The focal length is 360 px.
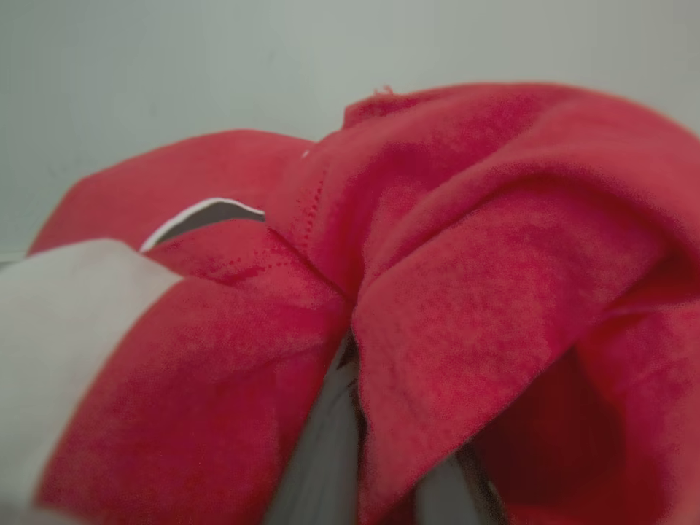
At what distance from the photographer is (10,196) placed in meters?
0.454

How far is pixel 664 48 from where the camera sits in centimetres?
41.4

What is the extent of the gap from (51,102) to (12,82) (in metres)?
0.033

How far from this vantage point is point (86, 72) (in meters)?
0.370

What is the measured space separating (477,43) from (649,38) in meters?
0.227

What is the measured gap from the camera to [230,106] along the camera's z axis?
417 millimetres

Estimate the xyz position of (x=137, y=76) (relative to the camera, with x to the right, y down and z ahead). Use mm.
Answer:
(-208, -182, 382)

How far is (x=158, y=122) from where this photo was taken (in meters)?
0.419

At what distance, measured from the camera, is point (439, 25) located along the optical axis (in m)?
0.379

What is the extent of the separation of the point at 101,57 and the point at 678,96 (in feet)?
2.331

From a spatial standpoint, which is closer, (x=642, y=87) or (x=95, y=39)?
(x=95, y=39)

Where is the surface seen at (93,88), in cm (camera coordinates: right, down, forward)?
(-25.1, -17.0, 38.2)

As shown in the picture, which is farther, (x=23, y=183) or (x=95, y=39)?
(x=23, y=183)

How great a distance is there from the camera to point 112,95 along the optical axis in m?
0.391

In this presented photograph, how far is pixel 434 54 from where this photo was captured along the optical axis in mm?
401

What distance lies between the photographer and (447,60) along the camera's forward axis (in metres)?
0.407

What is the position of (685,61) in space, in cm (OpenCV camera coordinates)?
(44.2, -27.1, 42.7)

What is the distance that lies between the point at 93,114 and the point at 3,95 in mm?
76

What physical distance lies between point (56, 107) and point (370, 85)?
0.322m

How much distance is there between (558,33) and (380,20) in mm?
208

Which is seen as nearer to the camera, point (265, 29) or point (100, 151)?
point (265, 29)
